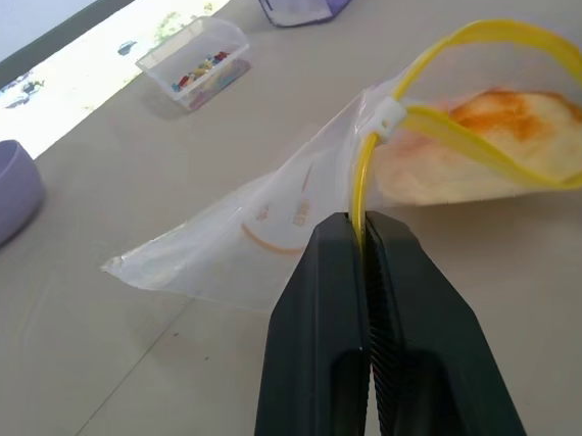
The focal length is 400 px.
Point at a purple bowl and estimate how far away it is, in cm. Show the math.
Pixel: (16, 185)
Edge pixels: (17, 142), (17, 231)
Apparent span = 231 - 142 = 89 px
True span ≈ 8.1 cm
Depth = focal length × true span / apparent span = 400 × 8.1 / 89 = 36.4 cm
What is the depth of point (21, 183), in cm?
35.3
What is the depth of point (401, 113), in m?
0.100
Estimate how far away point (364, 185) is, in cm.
9.4
